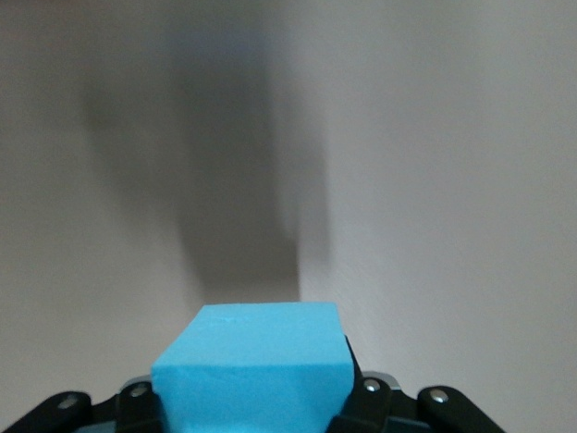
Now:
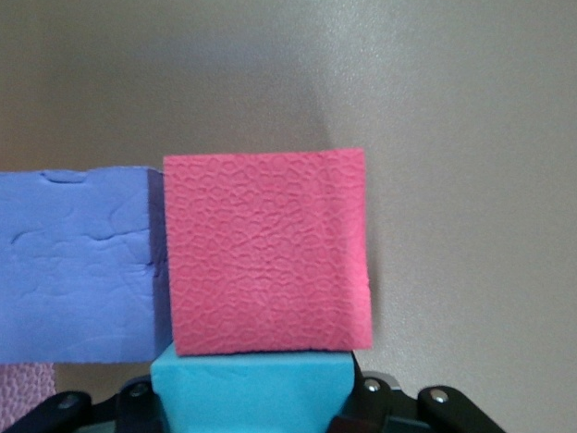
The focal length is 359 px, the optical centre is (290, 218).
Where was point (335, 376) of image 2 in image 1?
moved
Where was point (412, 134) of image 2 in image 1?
out of view
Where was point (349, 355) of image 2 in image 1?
on the gripper
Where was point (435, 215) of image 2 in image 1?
out of view
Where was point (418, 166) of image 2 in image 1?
out of view
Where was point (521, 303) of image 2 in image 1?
out of view
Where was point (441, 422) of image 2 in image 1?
on the gripper
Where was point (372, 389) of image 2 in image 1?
on the gripper
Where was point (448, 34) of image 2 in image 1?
out of view
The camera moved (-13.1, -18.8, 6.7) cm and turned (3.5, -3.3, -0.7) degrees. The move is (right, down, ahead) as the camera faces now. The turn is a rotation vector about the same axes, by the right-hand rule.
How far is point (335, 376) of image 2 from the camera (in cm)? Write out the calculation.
In image 1: it moved, so can't triangulate
Estimated depth ≈ 10.0 cm
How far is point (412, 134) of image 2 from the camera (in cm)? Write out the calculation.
In image 1: out of view, so can't triangulate
Estimated depth ≈ 16.0 cm
